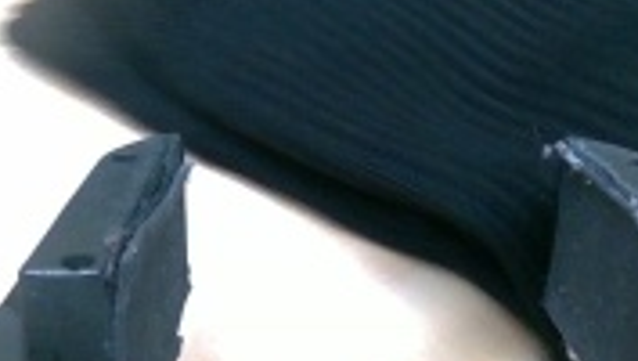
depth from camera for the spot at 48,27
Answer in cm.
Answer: about 13.0 cm
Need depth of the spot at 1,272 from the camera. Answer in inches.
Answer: about 4.6 in
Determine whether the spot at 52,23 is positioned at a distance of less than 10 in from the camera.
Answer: yes
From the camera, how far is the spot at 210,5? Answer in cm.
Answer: about 12.8 cm
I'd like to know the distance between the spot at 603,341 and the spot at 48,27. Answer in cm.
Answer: about 9.8 cm
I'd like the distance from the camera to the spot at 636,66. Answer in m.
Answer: about 0.124 m
